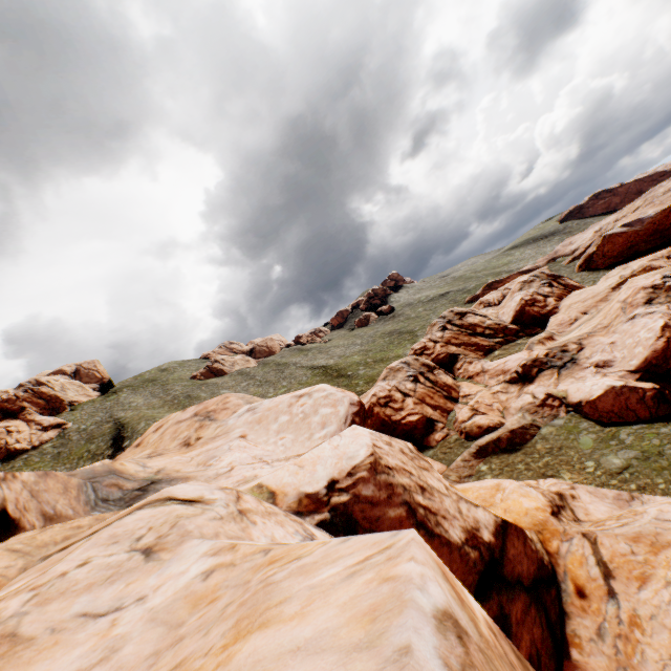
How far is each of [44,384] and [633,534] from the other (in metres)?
104

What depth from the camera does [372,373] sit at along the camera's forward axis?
61.6m

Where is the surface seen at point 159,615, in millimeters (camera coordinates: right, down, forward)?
(-2268, 3621, 4332)

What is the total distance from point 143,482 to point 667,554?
22.0 metres

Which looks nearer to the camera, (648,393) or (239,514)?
(239,514)

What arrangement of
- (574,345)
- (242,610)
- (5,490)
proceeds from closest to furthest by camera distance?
(242,610) → (5,490) → (574,345)

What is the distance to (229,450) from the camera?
17.2 meters

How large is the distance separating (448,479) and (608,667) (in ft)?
57.2

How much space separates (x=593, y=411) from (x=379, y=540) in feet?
107

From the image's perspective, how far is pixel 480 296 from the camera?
77.1 metres

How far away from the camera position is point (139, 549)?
6.27 m

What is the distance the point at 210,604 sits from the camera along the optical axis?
4105 mm

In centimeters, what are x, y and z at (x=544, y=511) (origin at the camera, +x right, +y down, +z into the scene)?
(1032, 866, 1655)

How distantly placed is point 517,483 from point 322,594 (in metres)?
19.4

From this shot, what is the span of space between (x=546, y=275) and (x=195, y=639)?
67.1m

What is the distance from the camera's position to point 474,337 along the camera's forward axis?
51.1 metres

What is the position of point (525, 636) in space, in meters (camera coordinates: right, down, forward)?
(6.21, 9.84, 10.95)

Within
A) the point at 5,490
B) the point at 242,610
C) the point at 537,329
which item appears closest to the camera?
the point at 242,610

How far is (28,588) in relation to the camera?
591cm

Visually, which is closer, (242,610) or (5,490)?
(242,610)

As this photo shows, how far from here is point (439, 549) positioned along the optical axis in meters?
10.5

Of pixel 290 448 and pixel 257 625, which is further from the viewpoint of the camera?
pixel 290 448

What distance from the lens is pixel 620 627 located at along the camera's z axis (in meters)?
12.2
